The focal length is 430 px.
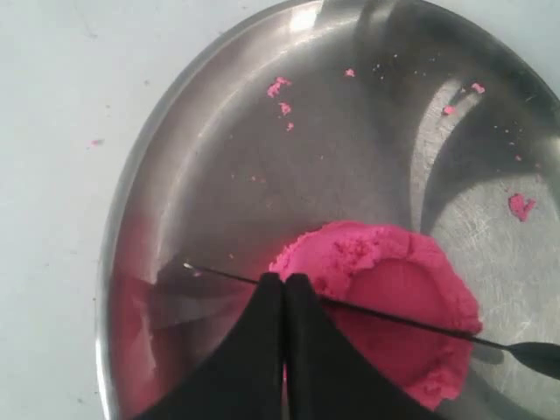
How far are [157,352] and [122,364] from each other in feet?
0.04

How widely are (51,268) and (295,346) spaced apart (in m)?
0.10

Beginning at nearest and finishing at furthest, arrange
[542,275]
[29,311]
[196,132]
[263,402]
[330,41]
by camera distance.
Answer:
[263,402], [29,311], [196,132], [330,41], [542,275]

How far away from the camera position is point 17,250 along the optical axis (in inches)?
5.62

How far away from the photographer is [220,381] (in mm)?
68

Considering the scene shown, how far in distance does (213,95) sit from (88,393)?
11.4 centimetres

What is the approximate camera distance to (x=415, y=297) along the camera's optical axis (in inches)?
5.90

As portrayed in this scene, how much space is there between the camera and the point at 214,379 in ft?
0.23

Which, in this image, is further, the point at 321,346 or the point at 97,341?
the point at 97,341

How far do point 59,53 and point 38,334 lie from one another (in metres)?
0.10

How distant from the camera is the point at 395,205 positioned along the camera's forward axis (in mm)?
205

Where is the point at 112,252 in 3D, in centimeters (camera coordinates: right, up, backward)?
(-5.7, -2.1, -15.0)

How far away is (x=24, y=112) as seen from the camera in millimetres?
152

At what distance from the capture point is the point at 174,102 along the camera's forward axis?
0.533ft

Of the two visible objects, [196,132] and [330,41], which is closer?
[196,132]

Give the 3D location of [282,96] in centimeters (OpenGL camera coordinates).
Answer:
(0.2, 4.2, -19.1)

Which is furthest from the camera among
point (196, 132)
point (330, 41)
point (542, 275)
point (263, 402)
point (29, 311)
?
point (542, 275)

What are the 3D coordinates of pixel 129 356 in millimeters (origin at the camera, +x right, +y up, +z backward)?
(-49, -55, -144)

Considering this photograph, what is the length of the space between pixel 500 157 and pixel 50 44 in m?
0.23

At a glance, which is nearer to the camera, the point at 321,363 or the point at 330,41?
the point at 321,363

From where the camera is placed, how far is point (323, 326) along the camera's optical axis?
8.7cm

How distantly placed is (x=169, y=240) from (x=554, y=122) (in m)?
0.22

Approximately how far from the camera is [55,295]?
0.474 ft
